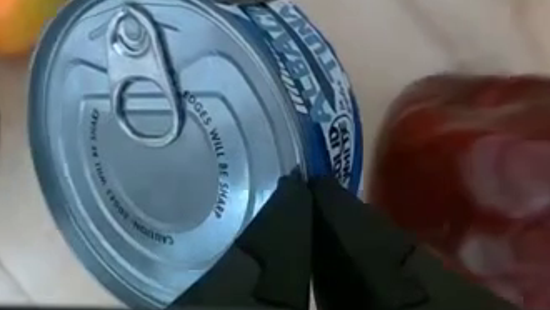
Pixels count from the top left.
Looking at this photo, what's the depth of the point at column 309, row 162?
Options: 67.1cm | 19.7cm | 36.4cm | 10.7cm
10.7cm
Need to know if the point at column 205, row 52 is further from the camera than the point at column 444, row 249.
Options: No | Yes
No
I'd like the distance from the camera to the point at column 149, row 104.
Options: 19.1cm | 7.2cm | 11.8cm
11.8cm
